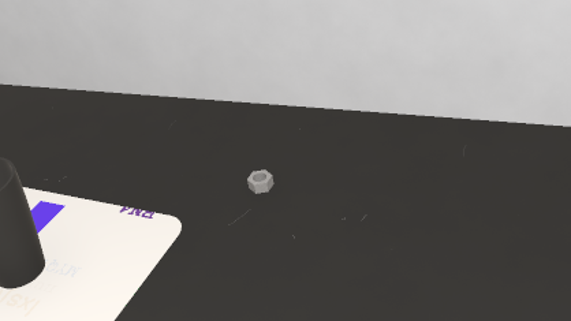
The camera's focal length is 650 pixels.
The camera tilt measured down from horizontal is 36 degrees.
